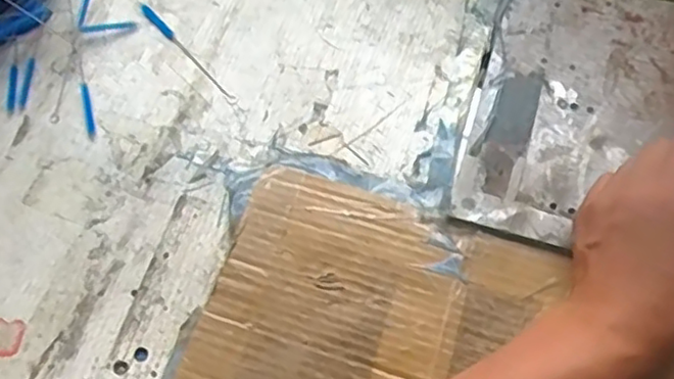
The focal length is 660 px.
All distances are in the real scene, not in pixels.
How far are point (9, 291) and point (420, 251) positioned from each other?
27.7 centimetres

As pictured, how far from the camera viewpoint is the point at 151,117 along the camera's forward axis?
19.69 inches

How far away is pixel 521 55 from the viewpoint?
49.4cm

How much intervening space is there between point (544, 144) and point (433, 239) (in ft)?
0.35

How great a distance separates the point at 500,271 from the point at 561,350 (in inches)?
3.33

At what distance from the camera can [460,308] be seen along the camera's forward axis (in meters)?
0.42

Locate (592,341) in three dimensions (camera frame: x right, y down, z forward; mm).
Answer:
(135, 80, 349)

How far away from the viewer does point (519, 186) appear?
44.6 cm

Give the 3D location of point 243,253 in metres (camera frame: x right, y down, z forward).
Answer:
(-0.063, 0.043, 0.443)

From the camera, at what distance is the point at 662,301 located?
0.35m

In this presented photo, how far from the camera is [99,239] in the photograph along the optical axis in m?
0.46

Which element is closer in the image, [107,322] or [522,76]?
[107,322]

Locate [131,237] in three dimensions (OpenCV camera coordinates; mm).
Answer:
(-142, 33, 455)

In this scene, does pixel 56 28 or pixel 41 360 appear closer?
pixel 41 360

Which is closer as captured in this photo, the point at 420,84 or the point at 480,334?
the point at 480,334

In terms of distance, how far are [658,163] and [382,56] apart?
0.726 feet

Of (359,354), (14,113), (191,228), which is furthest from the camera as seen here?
(14,113)

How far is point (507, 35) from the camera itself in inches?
19.83

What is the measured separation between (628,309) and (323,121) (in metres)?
0.25

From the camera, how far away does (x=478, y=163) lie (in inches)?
17.93

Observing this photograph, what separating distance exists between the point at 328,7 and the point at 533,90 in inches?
7.17

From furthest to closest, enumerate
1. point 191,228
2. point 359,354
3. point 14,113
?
1. point 14,113
2. point 191,228
3. point 359,354

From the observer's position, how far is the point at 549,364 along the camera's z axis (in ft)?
1.14
